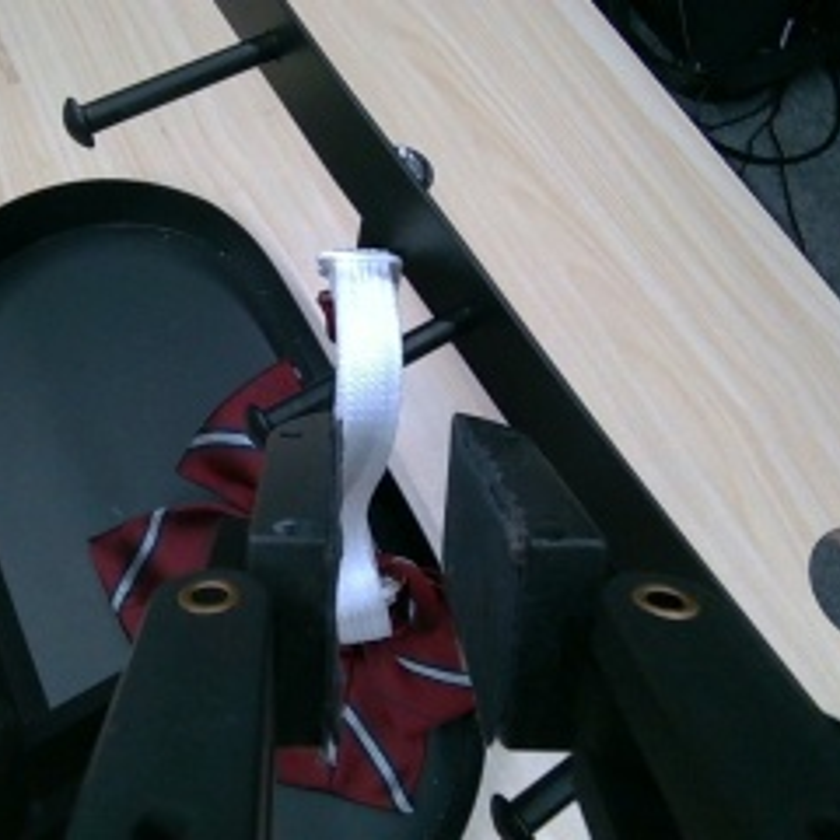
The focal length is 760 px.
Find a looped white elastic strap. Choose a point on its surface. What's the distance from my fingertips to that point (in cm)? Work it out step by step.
Where the fingertips would meet: at (377, 464), depth ≈ 11.2 cm
Looped white elastic strap: at (362, 271), depth ≈ 13.4 cm
Forward = object depth − fingertip depth = 13.4 − 11.2 = 2.2 cm
Right of the fingertips ≈ -0.1 cm
Down from the fingertips ≈ -3.3 cm
Distance = √(forward² + right² + down²) = √(2.2² + (-0.1)² + (-3.3)²) = 4.0 cm
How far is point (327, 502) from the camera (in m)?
0.080
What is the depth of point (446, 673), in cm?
24.1
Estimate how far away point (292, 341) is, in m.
0.318
